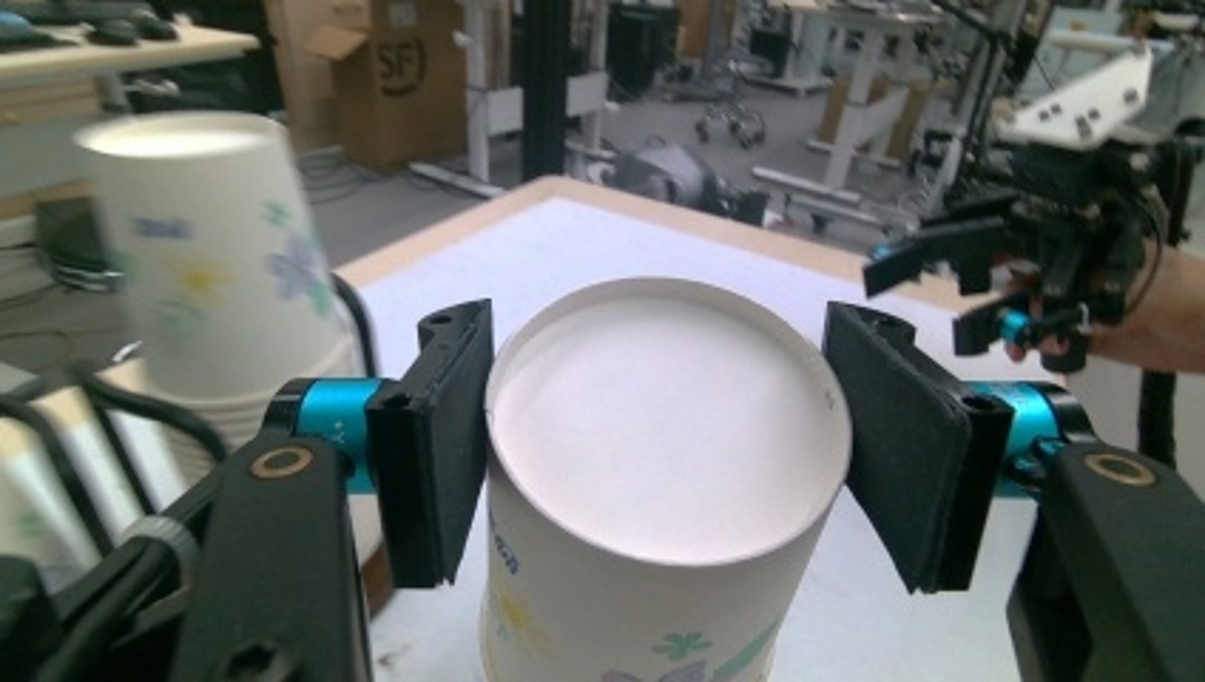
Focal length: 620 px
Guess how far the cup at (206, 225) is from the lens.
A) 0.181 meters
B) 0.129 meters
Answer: A)
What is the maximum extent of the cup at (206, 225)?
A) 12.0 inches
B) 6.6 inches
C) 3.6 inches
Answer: C)
